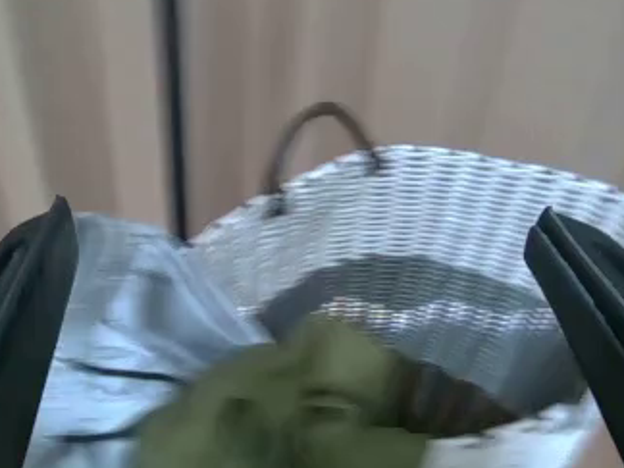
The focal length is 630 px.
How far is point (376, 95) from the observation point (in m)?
0.92

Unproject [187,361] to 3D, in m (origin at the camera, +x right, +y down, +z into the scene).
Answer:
(-0.087, 0.089, 0.429)

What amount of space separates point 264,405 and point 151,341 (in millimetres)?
96

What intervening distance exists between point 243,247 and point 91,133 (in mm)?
428

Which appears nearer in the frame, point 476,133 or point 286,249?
point 286,249

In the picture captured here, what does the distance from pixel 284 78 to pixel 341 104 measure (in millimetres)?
96

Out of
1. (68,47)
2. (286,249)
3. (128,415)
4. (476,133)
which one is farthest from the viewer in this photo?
(476,133)

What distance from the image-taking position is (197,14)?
0.79 meters

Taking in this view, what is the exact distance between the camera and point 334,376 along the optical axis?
1.224ft

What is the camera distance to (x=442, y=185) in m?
0.72

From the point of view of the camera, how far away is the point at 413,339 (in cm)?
82.4

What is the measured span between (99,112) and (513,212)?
1.796 ft

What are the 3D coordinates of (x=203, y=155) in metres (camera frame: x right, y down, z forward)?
(-0.162, -0.116, 0.919)

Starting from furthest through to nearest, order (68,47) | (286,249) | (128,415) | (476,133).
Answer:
(476,133) → (68,47) → (286,249) → (128,415)

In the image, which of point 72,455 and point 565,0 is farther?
point 565,0

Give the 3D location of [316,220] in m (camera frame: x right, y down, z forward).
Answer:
(0.003, -0.013, 0.622)

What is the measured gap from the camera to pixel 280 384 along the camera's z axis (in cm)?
37.1

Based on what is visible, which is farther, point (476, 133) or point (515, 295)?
point (476, 133)

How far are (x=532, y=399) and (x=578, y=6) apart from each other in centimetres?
52.2

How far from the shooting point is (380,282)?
78.4 centimetres

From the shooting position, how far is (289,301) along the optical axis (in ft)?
2.18

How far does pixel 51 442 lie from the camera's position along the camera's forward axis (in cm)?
40.6

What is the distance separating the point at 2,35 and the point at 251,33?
0.31 m
